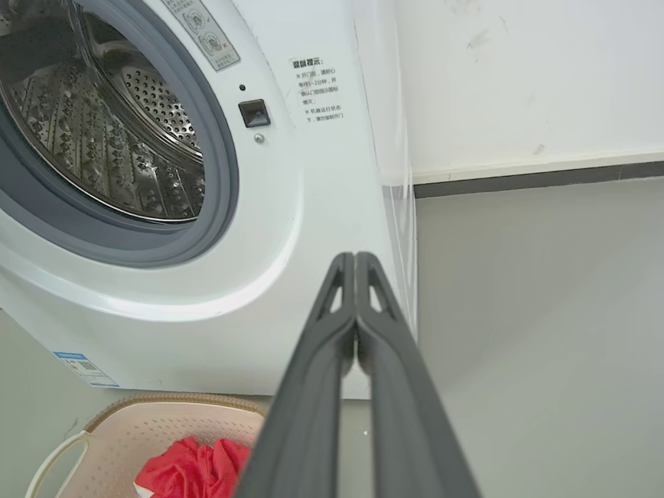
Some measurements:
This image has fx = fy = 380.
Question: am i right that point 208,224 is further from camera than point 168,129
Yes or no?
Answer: no

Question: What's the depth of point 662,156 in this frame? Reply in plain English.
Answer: The distance between the camera and point 662,156 comes out to 80.2 centimeters.

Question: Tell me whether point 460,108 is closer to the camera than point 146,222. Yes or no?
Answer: no

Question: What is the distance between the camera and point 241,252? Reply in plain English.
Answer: Point 241,252 lies at roughly 44.6 centimeters from the camera.

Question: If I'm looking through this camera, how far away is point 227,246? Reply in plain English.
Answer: The distance between the camera and point 227,246 comes out to 44.3 centimeters.

